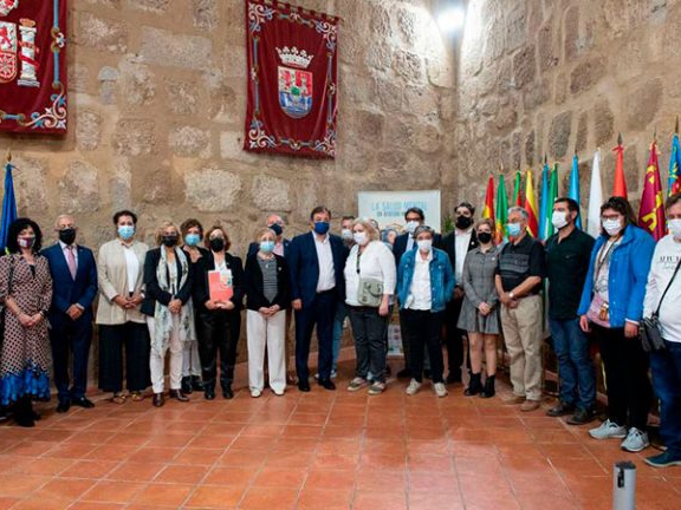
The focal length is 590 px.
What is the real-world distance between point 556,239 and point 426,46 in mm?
4069

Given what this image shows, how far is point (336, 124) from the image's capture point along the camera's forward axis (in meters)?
6.68

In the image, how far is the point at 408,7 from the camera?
7.26m

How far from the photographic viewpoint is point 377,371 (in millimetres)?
4936

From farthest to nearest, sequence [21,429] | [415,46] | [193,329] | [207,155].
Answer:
1. [415,46]
2. [207,155]
3. [193,329]
4. [21,429]

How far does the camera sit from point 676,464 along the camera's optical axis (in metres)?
3.28

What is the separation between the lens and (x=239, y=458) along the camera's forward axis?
11.1 ft

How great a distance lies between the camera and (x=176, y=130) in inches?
224

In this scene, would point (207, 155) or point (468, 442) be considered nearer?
point (468, 442)

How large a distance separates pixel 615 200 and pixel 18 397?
410cm

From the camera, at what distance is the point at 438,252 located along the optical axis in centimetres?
485

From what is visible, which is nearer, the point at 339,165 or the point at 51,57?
the point at 51,57

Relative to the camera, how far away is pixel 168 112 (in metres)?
5.62

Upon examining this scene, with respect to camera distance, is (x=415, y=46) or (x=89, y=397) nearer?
(x=89, y=397)

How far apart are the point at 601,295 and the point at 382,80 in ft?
13.9

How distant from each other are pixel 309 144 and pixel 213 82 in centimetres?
120

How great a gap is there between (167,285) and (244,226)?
164 cm

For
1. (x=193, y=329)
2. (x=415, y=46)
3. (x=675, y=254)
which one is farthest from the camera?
(x=415, y=46)

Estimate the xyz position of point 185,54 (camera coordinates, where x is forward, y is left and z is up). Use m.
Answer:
(5.69, 1.50, 1.94)

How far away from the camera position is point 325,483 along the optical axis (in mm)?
3040

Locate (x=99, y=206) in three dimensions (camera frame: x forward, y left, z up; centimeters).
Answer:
(528, 217, 44)

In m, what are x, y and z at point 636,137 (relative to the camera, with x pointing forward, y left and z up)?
(4.49, -2.21, 0.88)

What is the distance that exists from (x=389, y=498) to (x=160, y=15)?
187 inches
